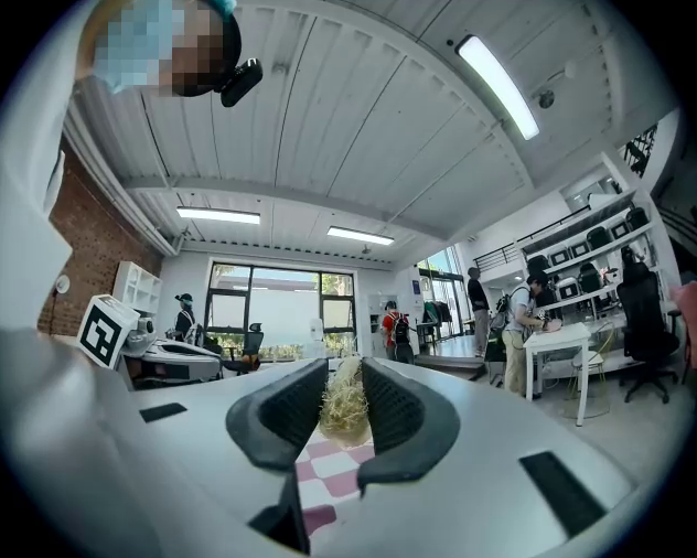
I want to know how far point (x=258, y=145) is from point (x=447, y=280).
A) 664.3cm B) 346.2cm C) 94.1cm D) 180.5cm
A
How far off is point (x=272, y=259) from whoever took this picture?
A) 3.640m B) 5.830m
A
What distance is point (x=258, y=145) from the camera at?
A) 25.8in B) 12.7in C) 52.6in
C
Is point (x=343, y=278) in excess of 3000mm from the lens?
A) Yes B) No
A
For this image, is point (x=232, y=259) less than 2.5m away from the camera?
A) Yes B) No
B
